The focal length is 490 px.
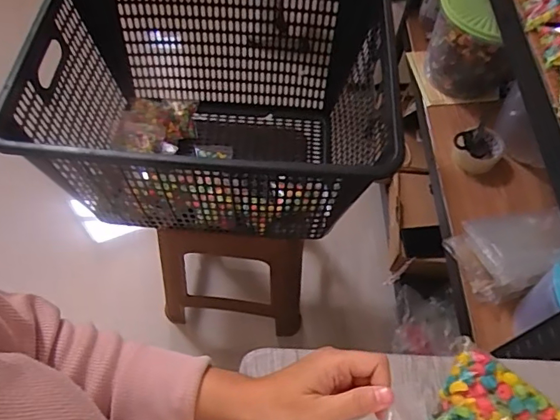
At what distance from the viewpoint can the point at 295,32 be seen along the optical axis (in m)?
0.95

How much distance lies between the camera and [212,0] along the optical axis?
2.963 feet

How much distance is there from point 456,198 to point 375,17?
1.288 ft

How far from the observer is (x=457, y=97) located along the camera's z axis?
3.704 feet

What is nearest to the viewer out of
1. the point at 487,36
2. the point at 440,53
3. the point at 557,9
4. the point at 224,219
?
the point at 557,9

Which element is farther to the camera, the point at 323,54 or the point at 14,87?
the point at 323,54

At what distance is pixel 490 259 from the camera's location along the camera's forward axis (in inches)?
32.95

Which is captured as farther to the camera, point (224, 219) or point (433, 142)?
point (433, 142)

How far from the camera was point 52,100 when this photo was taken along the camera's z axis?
790 millimetres

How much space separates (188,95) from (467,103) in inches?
24.85

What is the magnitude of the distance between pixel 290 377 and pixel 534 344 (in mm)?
455

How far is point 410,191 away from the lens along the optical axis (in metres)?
1.42

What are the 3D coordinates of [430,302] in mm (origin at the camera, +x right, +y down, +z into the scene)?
(370, 228, 1228)

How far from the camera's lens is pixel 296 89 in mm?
1053

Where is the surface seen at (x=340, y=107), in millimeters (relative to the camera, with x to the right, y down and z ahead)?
(126, -218, 1047)

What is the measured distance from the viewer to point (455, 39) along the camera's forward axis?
101.3cm

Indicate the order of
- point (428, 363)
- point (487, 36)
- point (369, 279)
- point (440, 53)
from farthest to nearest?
point (369, 279), point (440, 53), point (487, 36), point (428, 363)

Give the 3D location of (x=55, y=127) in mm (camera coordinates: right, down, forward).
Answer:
(-379, -139, 802)

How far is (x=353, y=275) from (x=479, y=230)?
86.9cm

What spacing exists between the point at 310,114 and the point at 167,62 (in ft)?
1.07

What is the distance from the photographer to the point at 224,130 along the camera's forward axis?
3.493ft

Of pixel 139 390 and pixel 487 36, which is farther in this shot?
pixel 487 36

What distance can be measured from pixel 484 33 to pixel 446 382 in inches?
28.62
